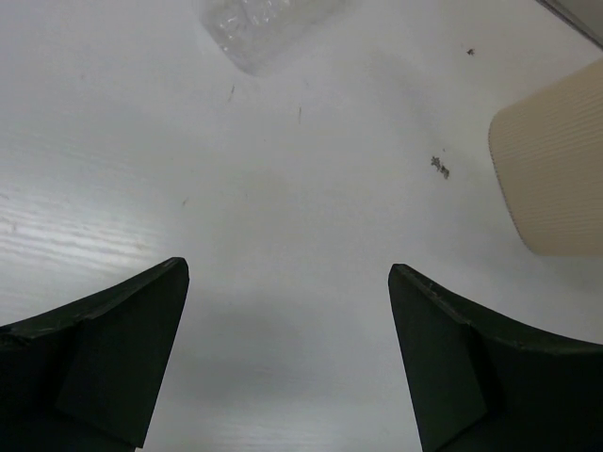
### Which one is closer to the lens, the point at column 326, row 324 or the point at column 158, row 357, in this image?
The point at column 158, row 357.

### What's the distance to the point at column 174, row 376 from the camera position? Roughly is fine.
267 millimetres.

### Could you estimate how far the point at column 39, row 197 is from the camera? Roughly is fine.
245 millimetres.

